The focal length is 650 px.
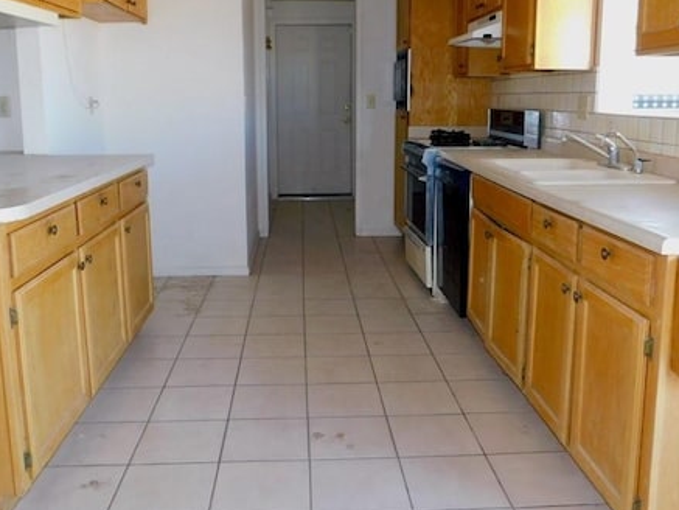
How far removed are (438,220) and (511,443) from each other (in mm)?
1656

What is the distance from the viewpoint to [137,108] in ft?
13.7

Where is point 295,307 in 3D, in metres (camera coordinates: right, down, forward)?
(-0.25, 0.30, 3.80)

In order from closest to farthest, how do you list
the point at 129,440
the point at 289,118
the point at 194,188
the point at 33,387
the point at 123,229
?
the point at 33,387
the point at 129,440
the point at 123,229
the point at 194,188
the point at 289,118

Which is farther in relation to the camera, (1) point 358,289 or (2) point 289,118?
(2) point 289,118

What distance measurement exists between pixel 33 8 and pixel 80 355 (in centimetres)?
147

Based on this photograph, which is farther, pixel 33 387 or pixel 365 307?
pixel 365 307

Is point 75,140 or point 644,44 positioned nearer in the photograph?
point 644,44

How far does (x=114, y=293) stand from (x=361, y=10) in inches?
138

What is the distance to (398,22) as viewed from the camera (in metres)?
5.20

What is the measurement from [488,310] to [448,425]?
678 millimetres

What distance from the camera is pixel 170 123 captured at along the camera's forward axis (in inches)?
166

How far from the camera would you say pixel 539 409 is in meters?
2.33

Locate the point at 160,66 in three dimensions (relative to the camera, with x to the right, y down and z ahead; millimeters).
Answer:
(-1162, -1228, 4115)

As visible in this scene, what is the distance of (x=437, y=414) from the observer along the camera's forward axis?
8.33ft

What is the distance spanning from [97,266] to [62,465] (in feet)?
2.37

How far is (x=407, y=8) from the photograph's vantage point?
476cm

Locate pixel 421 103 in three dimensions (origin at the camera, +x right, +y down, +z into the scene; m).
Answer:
(0.62, -1.14, 4.78)

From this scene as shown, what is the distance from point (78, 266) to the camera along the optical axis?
7.50ft

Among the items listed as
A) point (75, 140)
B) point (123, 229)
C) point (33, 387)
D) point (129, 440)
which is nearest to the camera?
point (33, 387)

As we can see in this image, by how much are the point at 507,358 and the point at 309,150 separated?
16.9 ft

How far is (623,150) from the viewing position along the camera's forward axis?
9.32ft

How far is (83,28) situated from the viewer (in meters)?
3.69
